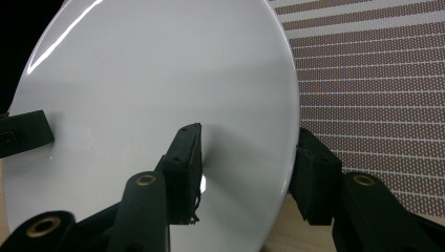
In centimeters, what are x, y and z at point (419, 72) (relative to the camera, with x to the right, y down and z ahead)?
(15.2, -4.1, 17.4)

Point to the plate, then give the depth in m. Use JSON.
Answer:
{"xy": [157, 79], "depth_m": 0.119}

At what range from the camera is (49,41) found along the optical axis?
16.3cm

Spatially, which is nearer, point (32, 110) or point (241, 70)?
point (241, 70)

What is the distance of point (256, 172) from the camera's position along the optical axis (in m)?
0.09

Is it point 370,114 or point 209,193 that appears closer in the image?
point 209,193

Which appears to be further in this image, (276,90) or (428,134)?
(428,134)

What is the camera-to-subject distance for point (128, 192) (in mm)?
62

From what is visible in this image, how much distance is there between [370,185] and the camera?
64 millimetres

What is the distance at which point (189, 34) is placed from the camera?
0.10 meters

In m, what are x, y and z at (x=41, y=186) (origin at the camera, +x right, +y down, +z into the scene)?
(-0.117, 0.039, 0.146)

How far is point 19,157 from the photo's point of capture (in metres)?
0.15

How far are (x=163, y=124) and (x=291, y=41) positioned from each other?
17.1 cm

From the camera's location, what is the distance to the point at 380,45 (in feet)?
0.63

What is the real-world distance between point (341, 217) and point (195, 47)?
0.283ft

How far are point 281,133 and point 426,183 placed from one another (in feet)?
0.45

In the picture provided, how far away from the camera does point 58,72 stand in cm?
16.1

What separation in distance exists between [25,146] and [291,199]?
18.2 cm
